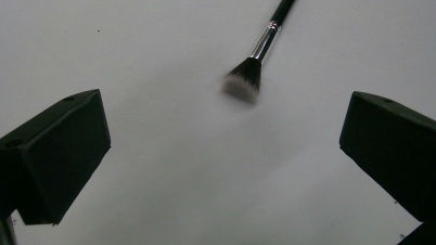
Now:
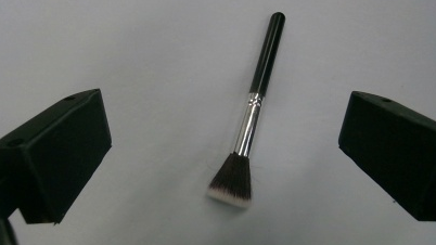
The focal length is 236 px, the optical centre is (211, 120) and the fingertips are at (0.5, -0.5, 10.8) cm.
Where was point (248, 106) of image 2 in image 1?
[267, 28]
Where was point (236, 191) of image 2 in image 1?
[248, 77]
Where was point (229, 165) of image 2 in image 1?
[243, 60]
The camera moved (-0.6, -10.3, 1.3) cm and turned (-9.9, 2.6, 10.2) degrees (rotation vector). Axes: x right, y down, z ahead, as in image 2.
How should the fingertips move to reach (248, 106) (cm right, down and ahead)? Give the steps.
In image 1: (267, 28)
Lens distortion: small
Corrected for the turn = (267, 28) rotated by (9.9, -2.6, -10.2) degrees = (238, -30)
Disparity in y = -30 - 106 = -136 px
Pixels from centre = -30 - 120 = -150 px
Depth = (focal length * move down - pixels from centre * move ahead) / disparity = (236 * (-10.3) - (-150) * 1.3) / (-136) = (-2430.8 - (-195)) / (-136) = -2235.8 / (-136) = 16.4 cm
Right of the camera = (x - centre x) * depth / focal length = (248 - 211) * 16.4 / 236 = 2.6 cm
Down from the camera = (y - centre y) * depth / focal length = (106 - 120) * 16.4 / 236 = -1.0 cm
From the fingertips = (right, down, depth) - fingertips = (2.6, -1.0, 16.4) - (0.5, -0.5, 10.8) = (2.1, -0.5, 5.6) cm
Between the fingers? no
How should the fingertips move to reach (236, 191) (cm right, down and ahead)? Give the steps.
In image 1: (248, 77)
Lens distortion: small
Corrected for the turn = (248, 77) rotated by (9.9, -2.6, -10.2) degrees = (226, 28)
Disparity in y = 28 - 191 = -163 px
Pixels from centre = 28 - 120 = -92 px
Depth = (focal length * move down - pixels from centre * move ahead) / disparity = (236 * (-10.3) - (-92) * 1.3) / (-163) = (-2430.8 - (-119.6)) / (-163) = -2311.2 / (-163) = 14.2 cm
Right of the camera = (x - centre x) * depth / focal length = (236 - 211) * 14.2 / 236 = 1.5 cm
Down from the camera = (y - centre y) * depth / focal length = (191 - 120) * 14.2 / 236 = 4.3 cm
From the fingertips = (right, down, depth) - fingertips = (1.5, 4.3, 14.2) - (0.5, -0.5, 10.8) = (1.0, 4.8, 3.4) cm
Between the fingers? no
